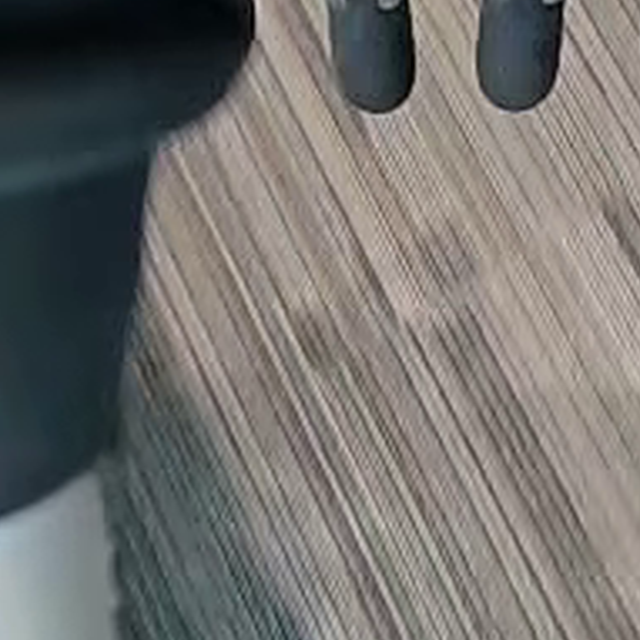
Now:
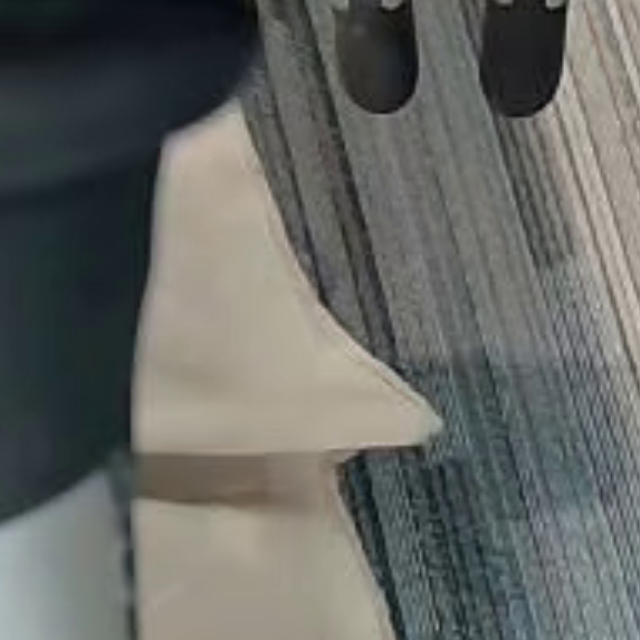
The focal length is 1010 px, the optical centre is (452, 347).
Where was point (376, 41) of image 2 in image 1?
on the gripper
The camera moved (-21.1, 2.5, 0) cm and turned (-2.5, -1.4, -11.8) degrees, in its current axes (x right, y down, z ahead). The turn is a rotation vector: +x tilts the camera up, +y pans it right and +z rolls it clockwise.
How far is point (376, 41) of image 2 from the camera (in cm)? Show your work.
Match in image 1: it moves with the camera, so can't triangulate
Estimated depth ≈ 17.3 cm
